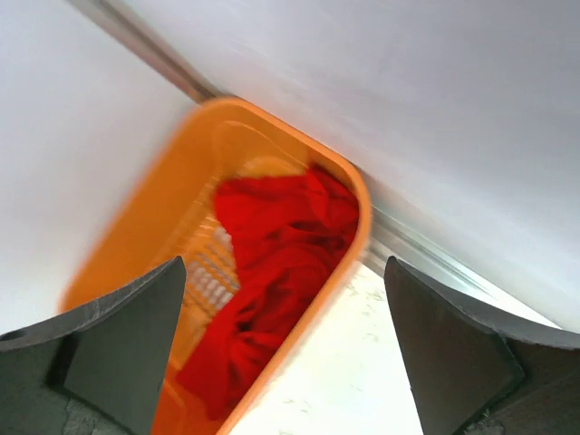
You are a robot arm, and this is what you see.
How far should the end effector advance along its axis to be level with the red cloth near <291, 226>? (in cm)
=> 25.2 centimetres
